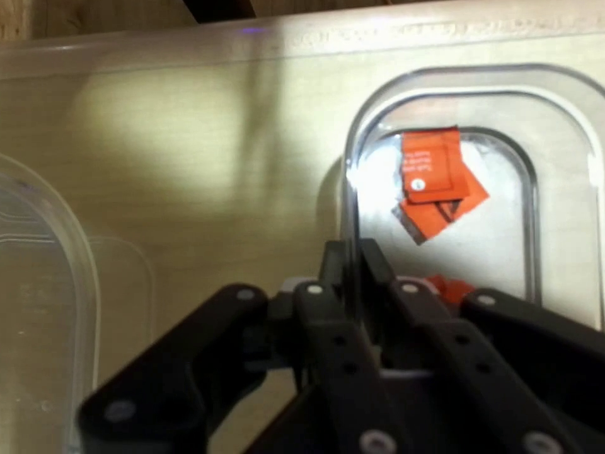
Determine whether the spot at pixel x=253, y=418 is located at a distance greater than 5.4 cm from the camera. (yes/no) yes
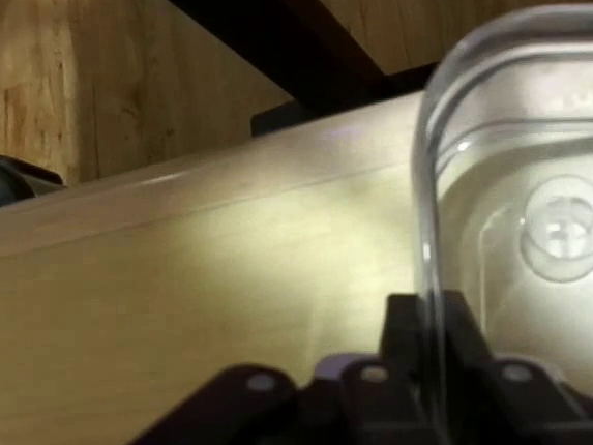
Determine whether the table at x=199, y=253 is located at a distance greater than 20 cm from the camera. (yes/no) yes
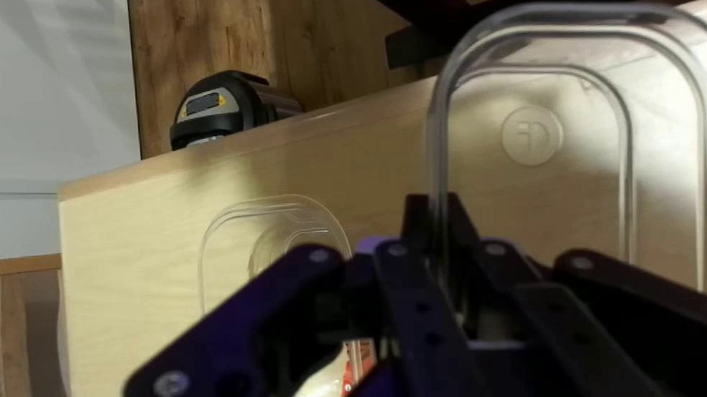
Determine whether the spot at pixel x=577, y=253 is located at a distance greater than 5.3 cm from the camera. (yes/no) yes
